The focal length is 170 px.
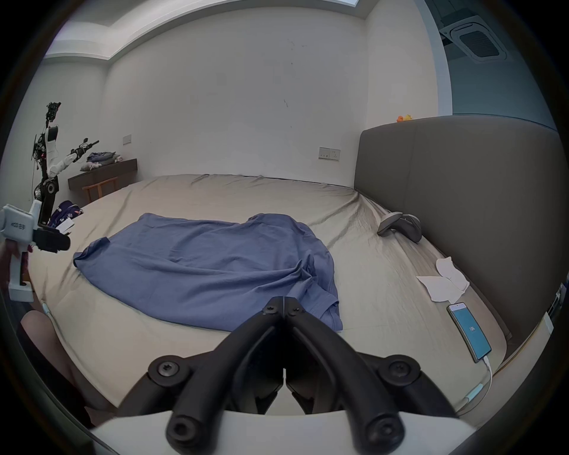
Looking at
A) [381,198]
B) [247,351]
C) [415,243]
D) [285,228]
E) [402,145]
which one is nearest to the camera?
[247,351]

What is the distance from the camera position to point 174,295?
0.25 metres

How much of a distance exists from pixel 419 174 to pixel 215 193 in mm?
991

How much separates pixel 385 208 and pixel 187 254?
93.6 centimetres

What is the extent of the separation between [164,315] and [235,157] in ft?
4.45

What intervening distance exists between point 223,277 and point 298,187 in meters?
0.90

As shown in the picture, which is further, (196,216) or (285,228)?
(196,216)

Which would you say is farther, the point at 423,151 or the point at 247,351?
the point at 423,151

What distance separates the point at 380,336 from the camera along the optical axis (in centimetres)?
20.3

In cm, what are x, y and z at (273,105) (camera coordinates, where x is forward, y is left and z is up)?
(112.4, 8.7, 98.4)

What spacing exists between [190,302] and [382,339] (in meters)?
0.32

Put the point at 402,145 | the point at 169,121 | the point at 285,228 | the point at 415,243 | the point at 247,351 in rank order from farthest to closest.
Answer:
the point at 169,121 > the point at 402,145 > the point at 415,243 > the point at 285,228 > the point at 247,351

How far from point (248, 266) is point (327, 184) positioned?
1.12 m

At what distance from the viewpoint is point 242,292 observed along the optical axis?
0.927 feet

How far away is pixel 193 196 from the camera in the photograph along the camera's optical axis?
79.5cm

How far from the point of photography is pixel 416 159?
54.0cm

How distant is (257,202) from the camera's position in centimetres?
75.4

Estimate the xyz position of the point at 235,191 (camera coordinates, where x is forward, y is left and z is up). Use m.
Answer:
(0.912, 0.279, 0.207)

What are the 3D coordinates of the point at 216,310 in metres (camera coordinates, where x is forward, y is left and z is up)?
(0.239, 0.112, -0.136)

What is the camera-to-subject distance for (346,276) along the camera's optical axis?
337 millimetres

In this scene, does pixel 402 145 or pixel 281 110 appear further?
pixel 281 110

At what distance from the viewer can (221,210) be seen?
632 millimetres

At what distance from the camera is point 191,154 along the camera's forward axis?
1298 mm
